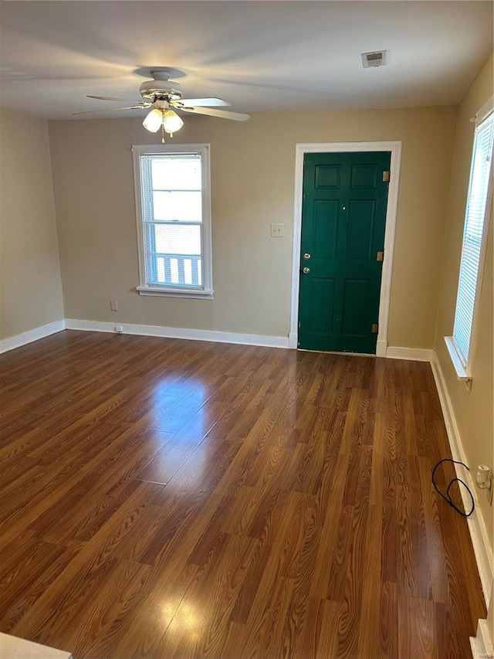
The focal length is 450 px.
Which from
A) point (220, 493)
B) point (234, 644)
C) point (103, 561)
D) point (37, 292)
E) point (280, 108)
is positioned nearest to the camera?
point (234, 644)

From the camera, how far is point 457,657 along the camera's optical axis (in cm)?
158

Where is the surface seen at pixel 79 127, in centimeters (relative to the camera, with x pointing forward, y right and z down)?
(518, -192, -232)

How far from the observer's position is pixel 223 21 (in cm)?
230

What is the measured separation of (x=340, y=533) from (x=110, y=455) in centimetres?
150

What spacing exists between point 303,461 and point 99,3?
2.69 metres

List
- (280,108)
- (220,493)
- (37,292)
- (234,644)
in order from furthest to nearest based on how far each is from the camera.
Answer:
(37,292) > (280,108) > (220,493) > (234,644)

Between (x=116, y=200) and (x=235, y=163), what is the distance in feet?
4.95

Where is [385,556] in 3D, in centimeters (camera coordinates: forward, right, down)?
(204, 63, 103)

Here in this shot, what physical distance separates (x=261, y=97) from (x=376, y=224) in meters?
1.66

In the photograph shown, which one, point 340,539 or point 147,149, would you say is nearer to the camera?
point 340,539

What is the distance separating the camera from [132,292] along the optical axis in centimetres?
555

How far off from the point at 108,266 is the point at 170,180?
1311mm

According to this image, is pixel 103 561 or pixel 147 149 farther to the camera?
pixel 147 149

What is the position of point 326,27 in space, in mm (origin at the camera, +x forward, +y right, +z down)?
(2355, 414, -1578)

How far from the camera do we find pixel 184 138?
16.1 ft

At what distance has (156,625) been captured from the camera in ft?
5.61

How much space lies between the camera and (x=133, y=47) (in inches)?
107

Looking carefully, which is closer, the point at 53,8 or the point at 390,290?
the point at 53,8

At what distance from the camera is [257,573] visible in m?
1.96

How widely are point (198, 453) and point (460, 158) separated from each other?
10.4 ft

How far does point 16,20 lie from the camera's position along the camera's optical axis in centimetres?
234

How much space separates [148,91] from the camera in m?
3.11
